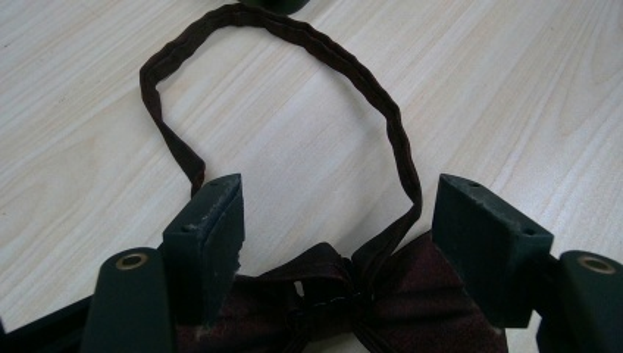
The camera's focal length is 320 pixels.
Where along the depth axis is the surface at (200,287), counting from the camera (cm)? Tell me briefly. 6.9 centimetres.
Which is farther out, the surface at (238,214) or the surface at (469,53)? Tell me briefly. The surface at (469,53).
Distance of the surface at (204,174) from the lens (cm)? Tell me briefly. Around 15.2 centimetres.
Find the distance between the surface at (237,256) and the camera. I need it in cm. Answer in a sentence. The surface at (237,256) sits about 9.5 centimetres away.
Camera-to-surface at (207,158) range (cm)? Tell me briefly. Maybe 15.5 centimetres.
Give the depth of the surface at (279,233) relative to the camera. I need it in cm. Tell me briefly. Close to 14.1 centimetres.
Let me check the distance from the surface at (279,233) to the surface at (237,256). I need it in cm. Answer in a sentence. It comes to 4.7 centimetres.
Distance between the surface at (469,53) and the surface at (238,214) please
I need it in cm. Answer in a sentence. They're about 15.7 centimetres apart.
